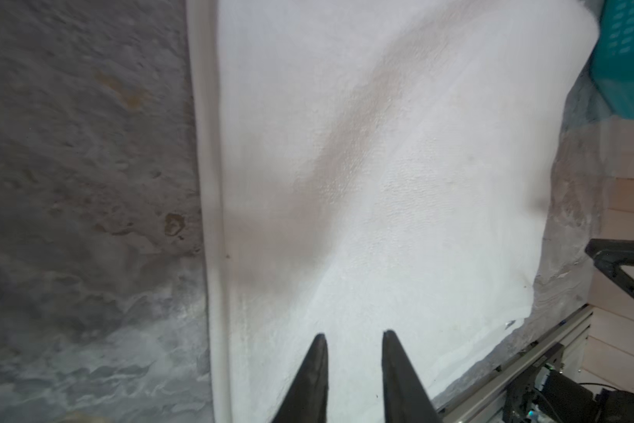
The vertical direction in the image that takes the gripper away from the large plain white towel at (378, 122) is down.
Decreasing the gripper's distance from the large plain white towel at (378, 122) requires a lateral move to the right.
